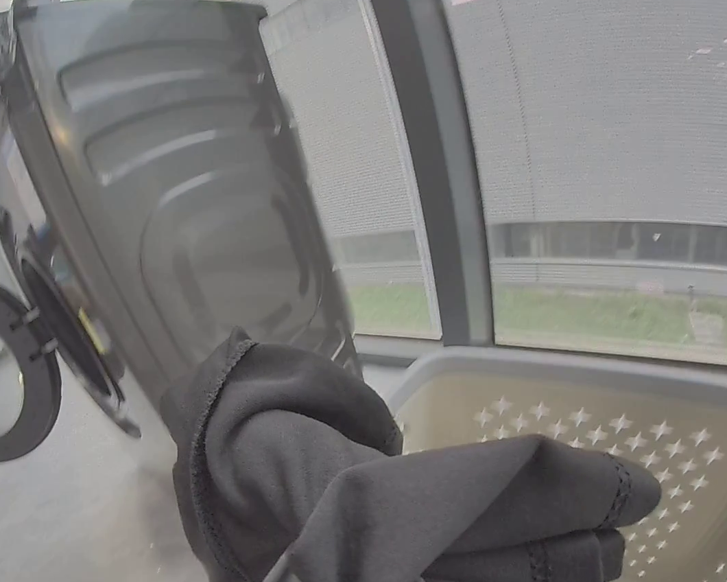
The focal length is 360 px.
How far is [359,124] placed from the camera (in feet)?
2.389

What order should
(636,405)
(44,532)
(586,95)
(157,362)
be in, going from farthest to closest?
(44,532) → (586,95) → (157,362) → (636,405)

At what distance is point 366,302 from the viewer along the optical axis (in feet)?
3.188

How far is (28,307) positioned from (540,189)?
1.029m

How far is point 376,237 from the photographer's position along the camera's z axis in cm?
84.9

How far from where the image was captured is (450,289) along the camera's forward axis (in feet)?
2.249

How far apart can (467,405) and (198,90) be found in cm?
48.9

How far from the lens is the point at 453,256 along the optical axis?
653mm

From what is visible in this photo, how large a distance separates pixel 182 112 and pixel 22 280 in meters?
0.527

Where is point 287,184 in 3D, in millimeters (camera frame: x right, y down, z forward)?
(-111, -161, 528)

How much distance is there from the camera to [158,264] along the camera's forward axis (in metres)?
0.356

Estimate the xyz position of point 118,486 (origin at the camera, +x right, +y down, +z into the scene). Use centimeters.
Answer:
(-65.0, 49.9, 72.5)

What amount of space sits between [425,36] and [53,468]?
1.532 m

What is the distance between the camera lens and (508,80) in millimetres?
548

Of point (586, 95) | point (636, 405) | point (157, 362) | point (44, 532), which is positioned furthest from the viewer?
point (44, 532)

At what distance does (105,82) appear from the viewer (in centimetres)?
29.8

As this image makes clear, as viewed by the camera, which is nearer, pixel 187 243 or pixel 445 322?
pixel 187 243

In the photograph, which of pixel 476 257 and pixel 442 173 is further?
pixel 476 257

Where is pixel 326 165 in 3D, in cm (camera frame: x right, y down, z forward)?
(-8.2, -29.2, 81.8)

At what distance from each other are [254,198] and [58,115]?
259 mm

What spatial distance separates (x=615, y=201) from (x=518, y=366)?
1.455 ft

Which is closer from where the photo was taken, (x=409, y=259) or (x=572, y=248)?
(x=572, y=248)

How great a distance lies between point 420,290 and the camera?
2.873 feet
